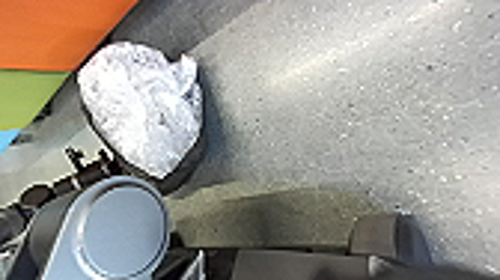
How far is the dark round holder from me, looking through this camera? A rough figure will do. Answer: About 0.59 metres.
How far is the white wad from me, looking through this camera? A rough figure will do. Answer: About 0.51 metres.
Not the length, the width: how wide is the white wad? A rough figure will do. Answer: About 0.24 metres.
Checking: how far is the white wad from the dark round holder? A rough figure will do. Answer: About 0.16 metres.
